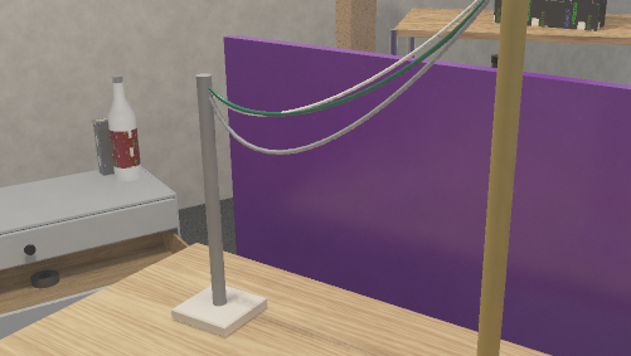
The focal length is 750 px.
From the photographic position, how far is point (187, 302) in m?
0.882

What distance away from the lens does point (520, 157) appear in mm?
839

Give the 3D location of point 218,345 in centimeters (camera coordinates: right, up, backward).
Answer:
(-10.5, -18.3, -82.2)

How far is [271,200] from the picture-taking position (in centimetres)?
109.2

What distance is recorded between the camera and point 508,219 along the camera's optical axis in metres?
0.637

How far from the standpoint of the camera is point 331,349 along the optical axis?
31.82 inches

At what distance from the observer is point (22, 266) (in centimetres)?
203.3

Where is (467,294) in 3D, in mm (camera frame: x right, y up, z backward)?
(194, -149, -936)

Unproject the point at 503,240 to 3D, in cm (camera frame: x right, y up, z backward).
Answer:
(16.4, -5.5, -64.3)

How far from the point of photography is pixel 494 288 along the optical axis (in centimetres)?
65.8

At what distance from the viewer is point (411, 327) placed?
2.770ft

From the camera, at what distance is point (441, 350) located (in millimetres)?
799
